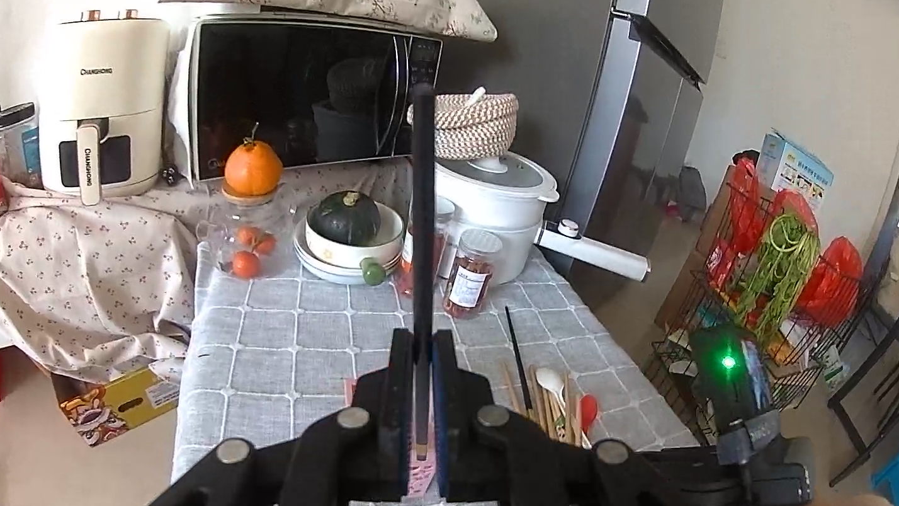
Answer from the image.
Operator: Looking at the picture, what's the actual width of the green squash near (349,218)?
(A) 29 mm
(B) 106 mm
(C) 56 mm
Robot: B
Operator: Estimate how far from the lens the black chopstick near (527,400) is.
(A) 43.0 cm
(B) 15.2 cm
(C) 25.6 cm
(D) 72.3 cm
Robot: A
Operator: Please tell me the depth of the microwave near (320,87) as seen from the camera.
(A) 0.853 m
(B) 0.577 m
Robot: B
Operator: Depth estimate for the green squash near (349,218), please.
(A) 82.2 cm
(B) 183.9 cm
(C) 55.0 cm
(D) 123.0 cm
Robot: C
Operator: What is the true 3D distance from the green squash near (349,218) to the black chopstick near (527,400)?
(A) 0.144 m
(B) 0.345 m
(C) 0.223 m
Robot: B
